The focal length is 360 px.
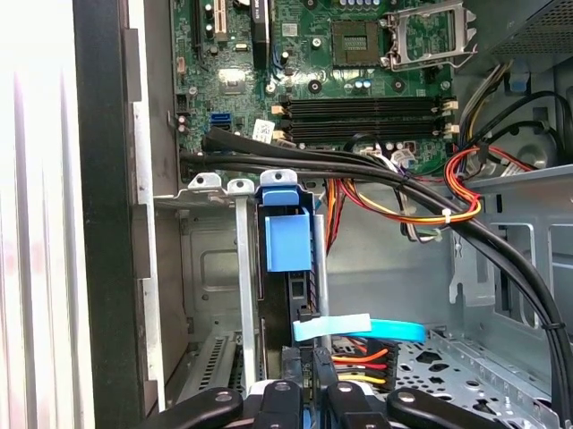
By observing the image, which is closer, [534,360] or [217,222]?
[534,360]

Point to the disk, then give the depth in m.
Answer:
(288,269), 0.166 m

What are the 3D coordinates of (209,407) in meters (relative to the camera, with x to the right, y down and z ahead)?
(-0.022, 0.054, 0.101)

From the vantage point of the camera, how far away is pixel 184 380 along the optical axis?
23.9cm

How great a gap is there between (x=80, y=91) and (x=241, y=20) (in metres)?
0.204

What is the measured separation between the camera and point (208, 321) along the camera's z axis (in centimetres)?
31.3

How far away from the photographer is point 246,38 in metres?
0.304

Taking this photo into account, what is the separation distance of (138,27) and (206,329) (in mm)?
242

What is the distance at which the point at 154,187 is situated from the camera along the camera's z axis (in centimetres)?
15.6

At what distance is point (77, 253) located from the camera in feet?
0.479

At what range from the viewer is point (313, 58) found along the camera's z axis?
0.309m

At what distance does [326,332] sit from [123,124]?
126 millimetres

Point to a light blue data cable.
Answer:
(359, 328)

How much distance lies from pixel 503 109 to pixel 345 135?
15.5cm

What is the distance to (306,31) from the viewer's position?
309mm

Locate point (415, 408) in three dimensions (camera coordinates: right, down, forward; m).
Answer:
(0.034, 0.051, 0.093)

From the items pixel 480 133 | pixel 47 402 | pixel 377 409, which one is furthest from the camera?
pixel 480 133

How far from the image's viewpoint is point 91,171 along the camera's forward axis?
0.144 metres

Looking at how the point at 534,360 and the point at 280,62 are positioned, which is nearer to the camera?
the point at 534,360
